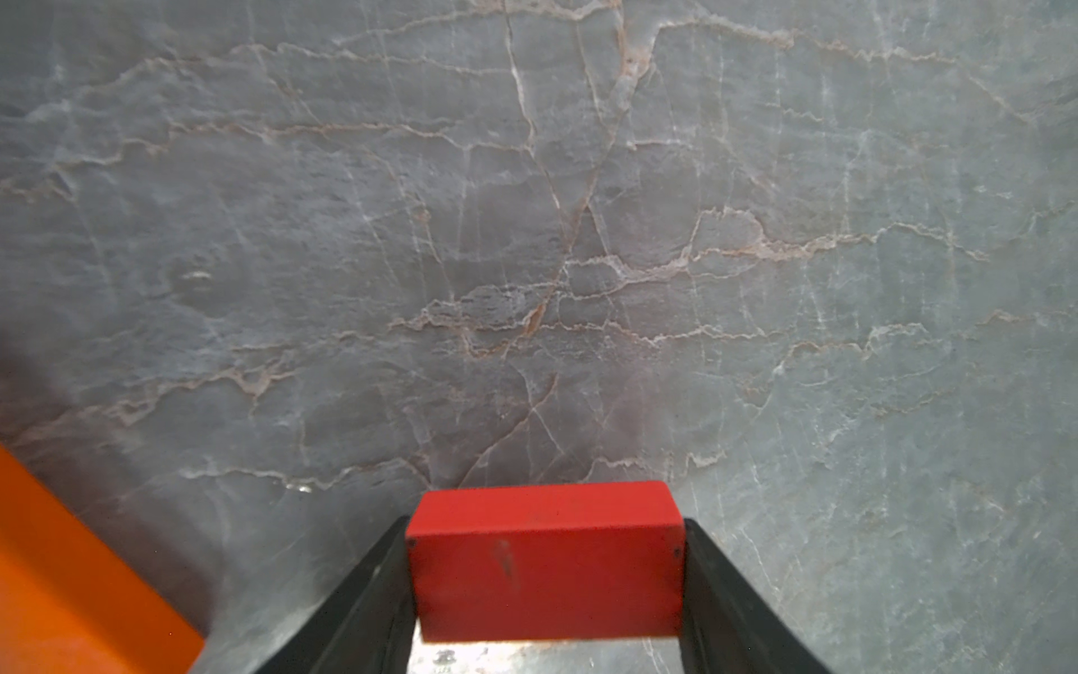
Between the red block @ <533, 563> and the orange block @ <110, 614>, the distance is 0.08 meters.
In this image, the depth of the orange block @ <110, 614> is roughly 0.07 meters.
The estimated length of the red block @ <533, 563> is 0.06 meters.
